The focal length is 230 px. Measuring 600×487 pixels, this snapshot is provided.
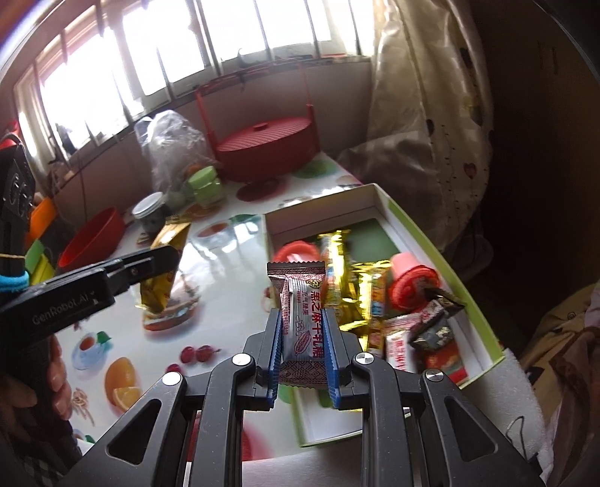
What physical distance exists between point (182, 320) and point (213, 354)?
6.4 cm

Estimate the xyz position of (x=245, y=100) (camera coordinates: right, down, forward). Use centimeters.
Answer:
(-13.8, -39.7, 48.9)

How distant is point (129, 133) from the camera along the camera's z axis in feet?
1.448

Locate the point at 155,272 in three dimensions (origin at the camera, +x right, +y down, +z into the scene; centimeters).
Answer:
(-9.3, 1.2, 12.9)

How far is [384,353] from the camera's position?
0.152 m

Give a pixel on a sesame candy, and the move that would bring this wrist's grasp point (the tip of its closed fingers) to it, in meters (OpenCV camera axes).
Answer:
(302, 326), offset (0.000, -0.002, -0.022)

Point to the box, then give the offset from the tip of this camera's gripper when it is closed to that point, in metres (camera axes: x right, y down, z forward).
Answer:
[431,254], offset (0.118, -0.037, 0.055)

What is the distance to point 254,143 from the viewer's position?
38.4 centimetres

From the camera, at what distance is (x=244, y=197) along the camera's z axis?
1.274 feet

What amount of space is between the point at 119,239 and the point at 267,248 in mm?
414

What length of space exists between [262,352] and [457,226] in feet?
1.802

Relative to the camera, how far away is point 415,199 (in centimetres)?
50.7

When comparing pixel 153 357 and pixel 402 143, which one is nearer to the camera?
pixel 153 357

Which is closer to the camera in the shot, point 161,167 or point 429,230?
point 161,167

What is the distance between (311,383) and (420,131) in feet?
1.990

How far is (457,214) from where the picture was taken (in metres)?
0.451

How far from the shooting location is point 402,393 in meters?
0.063

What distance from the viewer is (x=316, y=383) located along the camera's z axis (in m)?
0.098

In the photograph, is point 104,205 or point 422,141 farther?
point 104,205
